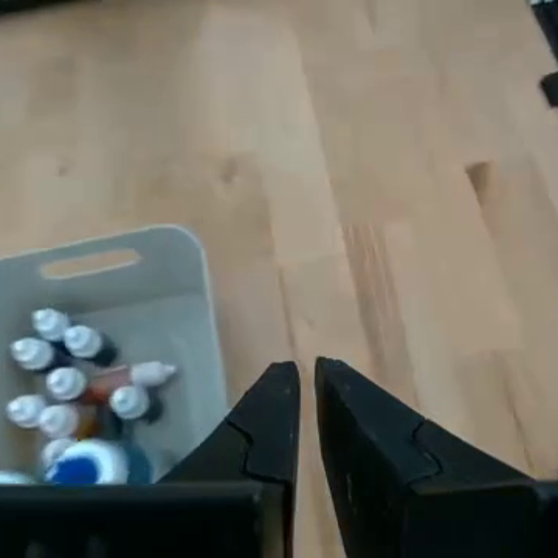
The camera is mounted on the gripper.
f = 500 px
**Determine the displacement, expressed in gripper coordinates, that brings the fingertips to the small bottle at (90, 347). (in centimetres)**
Left by 10.6 centimetres, down by 7.8 centimetres and forward by 16.3 centimetres

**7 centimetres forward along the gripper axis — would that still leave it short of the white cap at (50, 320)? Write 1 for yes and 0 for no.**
1

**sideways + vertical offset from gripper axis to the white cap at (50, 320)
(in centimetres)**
Left by 12.6 centimetres and down by 5.9 centimetres

